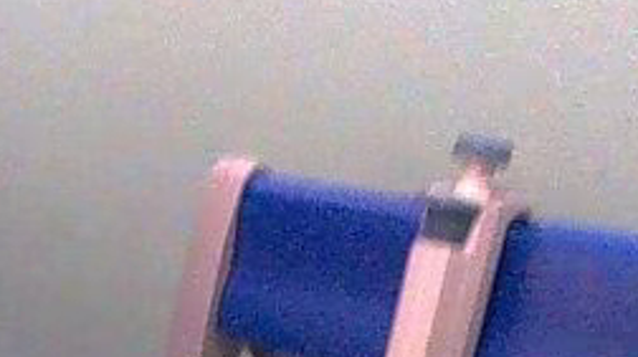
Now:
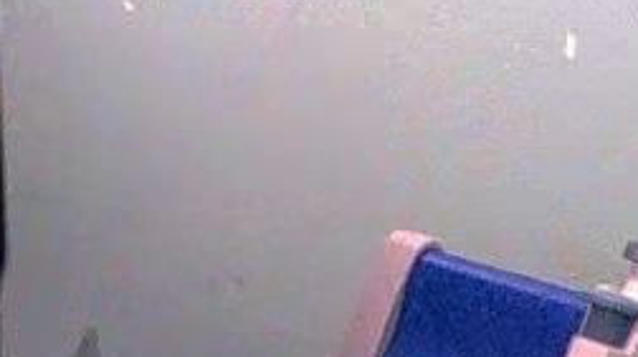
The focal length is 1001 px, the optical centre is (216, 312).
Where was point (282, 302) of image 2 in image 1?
[115, 253]
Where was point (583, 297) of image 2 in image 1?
[417, 201]
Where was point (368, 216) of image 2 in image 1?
[189, 148]
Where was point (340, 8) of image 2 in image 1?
out of view
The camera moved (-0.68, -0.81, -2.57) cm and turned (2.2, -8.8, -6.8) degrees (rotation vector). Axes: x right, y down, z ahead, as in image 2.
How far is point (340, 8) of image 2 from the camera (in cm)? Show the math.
In image 1: out of view, so can't triangulate
Estimated depth ≈ 61.4 cm
